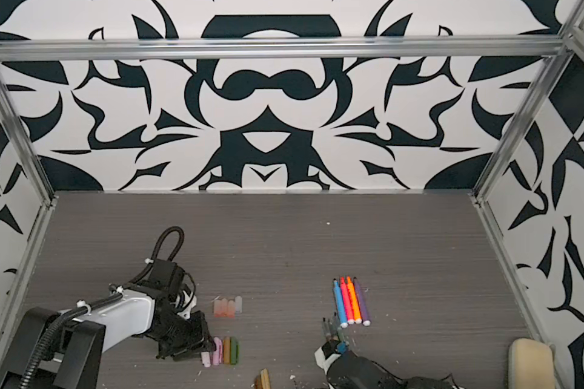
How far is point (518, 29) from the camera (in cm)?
93.7
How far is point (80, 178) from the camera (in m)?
1.226
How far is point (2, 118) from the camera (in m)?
1.058
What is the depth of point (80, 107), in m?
1.074
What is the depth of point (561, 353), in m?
0.947
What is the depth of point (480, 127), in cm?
113.0
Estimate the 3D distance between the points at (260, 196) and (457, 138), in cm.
51.7
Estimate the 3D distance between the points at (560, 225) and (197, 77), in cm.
84.4
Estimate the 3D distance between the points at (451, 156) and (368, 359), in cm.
77.0
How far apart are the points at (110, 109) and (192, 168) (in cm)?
25.4
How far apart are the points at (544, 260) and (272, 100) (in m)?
0.713
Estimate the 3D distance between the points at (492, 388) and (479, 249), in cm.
36.6
